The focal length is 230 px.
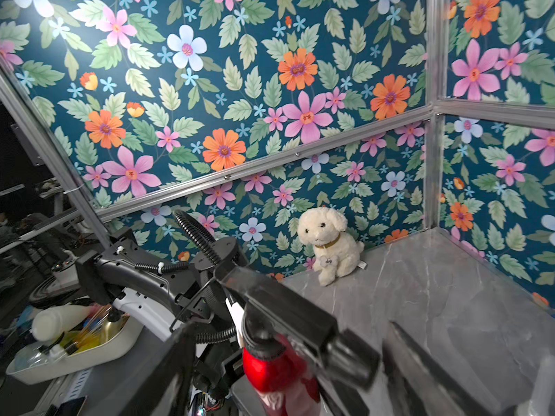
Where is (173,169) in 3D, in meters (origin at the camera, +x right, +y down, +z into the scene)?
(-0.287, -0.101, 0.654)

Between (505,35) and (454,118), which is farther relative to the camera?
(454,118)

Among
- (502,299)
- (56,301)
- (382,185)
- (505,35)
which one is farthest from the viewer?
(56,301)

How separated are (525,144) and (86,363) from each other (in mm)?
1242

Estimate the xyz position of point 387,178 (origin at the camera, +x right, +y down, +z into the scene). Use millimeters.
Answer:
(366, -92, 765)

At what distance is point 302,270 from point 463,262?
491 millimetres

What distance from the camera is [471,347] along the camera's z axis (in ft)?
1.656

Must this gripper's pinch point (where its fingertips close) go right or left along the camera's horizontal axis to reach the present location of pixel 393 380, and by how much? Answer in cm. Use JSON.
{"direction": "right", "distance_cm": 3.8}

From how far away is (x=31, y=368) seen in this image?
2.284 ft

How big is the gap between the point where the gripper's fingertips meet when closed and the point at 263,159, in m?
0.596

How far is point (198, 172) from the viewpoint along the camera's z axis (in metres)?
0.666

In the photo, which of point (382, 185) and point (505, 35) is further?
point (382, 185)

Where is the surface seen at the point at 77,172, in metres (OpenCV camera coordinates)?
(-0.524, -0.088, 0.620)

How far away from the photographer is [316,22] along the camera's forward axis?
56.6 centimetres

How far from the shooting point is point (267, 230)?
0.781 m

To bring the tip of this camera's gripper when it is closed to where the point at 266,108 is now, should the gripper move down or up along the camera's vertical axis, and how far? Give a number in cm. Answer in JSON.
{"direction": "up", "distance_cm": 30.0}

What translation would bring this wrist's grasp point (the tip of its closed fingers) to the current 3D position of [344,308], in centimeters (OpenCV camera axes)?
(19.0, 21.5, 56.7)

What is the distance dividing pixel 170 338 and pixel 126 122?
0.661m

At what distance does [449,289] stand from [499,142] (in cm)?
36.4

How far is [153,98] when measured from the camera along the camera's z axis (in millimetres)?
580

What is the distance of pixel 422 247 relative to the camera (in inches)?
30.27

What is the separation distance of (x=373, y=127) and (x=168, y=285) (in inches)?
24.91

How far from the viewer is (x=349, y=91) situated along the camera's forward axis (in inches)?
25.13

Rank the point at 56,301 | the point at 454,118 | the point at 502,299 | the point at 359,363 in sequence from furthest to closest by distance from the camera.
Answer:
the point at 56,301 → the point at 454,118 → the point at 502,299 → the point at 359,363

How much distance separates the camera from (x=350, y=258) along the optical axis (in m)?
0.727

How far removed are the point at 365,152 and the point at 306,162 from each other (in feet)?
0.619

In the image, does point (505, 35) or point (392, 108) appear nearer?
point (505, 35)
